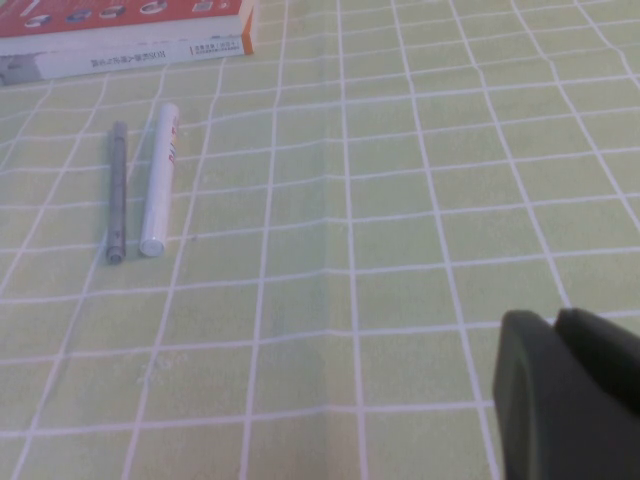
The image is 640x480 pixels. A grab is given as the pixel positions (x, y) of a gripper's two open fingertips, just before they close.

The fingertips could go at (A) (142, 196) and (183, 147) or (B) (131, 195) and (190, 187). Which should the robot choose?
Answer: B

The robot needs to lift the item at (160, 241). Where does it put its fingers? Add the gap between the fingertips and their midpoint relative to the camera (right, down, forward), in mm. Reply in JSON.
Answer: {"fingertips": [[135, 179], [191, 170]], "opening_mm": 36, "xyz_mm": [-95, -46, 385]}

